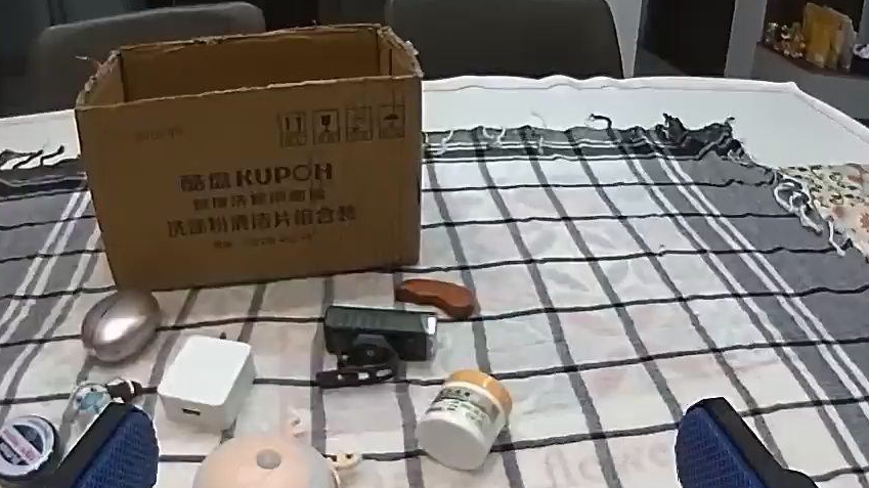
Between the small white jar at [458, 432] and the cardboard box at [264, 154], the tinier object in reality is the small white jar.
To place the small white jar at [458, 432] at the cardboard box at [264, 154], the robot would have to move it horizontally to the left in the image.
The answer for where the small white jar at [458, 432] is vertically in the image relative to the cardboard box at [264, 154] is down.
